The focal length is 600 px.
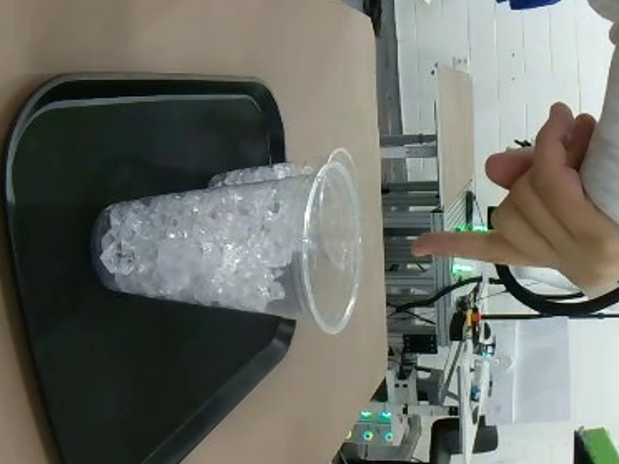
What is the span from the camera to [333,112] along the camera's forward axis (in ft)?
2.477

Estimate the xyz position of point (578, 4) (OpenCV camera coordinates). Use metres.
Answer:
(1.716, -1.565, 3.530)

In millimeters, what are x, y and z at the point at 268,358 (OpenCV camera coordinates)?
(-41, 119, 565)

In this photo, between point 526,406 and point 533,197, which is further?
point 526,406

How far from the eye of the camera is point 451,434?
3183mm

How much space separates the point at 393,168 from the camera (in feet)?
12.455

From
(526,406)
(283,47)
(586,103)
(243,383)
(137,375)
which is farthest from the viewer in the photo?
(586,103)

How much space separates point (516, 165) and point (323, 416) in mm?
527

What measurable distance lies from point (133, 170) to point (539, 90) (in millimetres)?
3867

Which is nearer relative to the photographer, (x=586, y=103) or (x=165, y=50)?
(x=165, y=50)

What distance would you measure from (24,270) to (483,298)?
2912 millimetres

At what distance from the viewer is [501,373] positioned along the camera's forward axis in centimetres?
257.4

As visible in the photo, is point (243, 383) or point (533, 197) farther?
point (243, 383)

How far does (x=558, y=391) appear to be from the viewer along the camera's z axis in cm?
231.5

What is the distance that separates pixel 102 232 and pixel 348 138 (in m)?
0.517

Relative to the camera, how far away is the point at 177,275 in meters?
0.329

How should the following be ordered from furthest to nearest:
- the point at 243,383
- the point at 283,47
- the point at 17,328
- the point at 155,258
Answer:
the point at 283,47
the point at 243,383
the point at 155,258
the point at 17,328

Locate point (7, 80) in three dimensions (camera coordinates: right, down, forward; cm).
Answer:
(-16.2, -8.2, 28.8)

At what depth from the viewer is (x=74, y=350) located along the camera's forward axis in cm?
33.7

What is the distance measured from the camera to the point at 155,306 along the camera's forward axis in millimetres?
414

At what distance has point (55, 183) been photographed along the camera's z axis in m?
0.323

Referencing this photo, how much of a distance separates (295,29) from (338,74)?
147 millimetres

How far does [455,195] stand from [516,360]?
0.821 m
